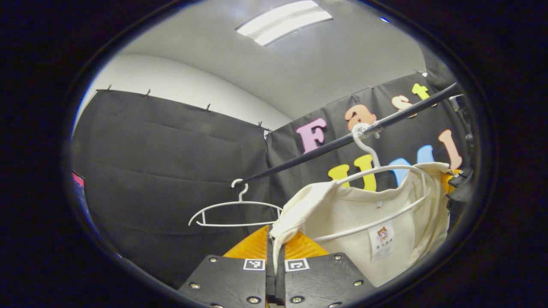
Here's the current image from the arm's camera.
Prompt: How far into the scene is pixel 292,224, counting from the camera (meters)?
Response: 0.115 meters.

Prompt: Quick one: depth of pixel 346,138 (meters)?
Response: 0.252 meters.

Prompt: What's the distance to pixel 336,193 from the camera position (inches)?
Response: 7.3 inches.

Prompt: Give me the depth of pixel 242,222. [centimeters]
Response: 50.4 centimeters.

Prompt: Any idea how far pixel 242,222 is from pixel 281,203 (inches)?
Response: 26.0 inches.

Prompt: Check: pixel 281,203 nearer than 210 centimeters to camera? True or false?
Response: True.

